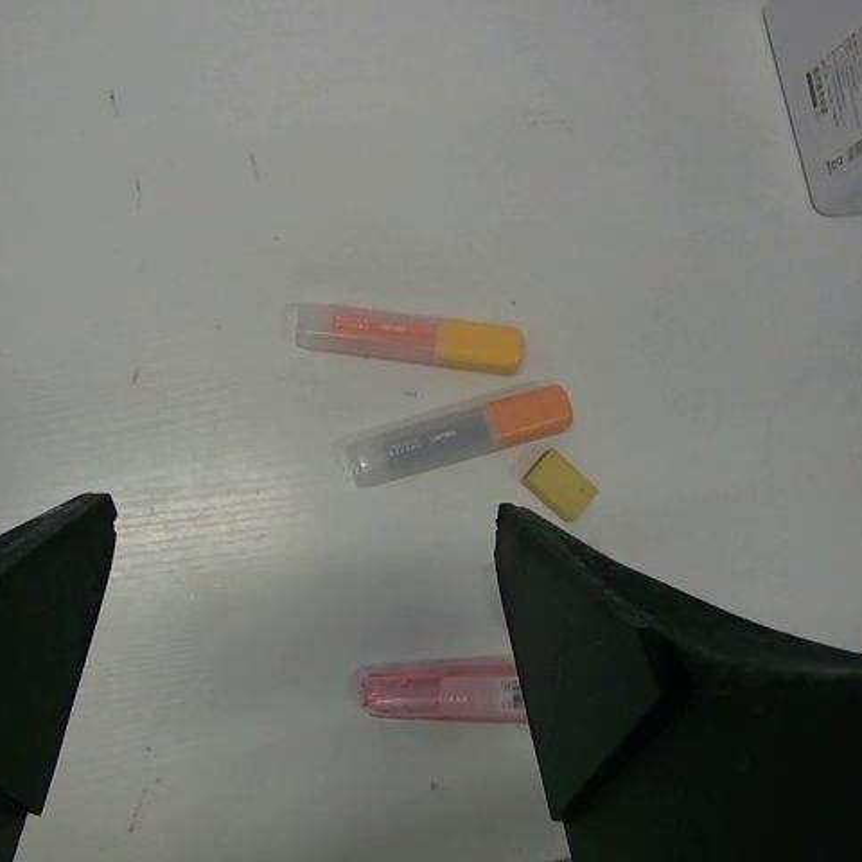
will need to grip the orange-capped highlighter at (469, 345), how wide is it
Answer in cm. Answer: 2.3 centimetres
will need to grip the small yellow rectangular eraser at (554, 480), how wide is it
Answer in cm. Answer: 3.3 centimetres
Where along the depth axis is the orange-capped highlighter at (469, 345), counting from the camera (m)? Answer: 0.361 metres
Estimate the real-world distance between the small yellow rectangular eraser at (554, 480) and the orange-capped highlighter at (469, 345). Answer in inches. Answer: 3.2 inches
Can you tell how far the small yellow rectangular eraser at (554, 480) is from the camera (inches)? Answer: 14.1 inches
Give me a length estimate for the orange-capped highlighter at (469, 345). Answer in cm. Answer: 11.6 centimetres
